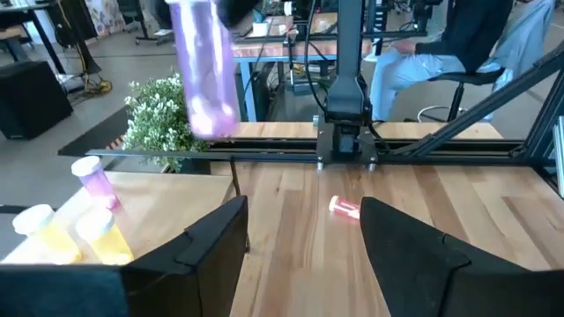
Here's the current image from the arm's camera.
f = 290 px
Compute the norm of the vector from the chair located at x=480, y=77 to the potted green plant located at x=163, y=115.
6.0 feet

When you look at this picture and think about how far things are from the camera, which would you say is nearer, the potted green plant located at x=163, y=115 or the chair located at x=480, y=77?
The potted green plant

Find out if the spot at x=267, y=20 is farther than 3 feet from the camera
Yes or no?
Yes

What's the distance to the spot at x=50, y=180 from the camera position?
6.7 feet

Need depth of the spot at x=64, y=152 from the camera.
7.6 feet

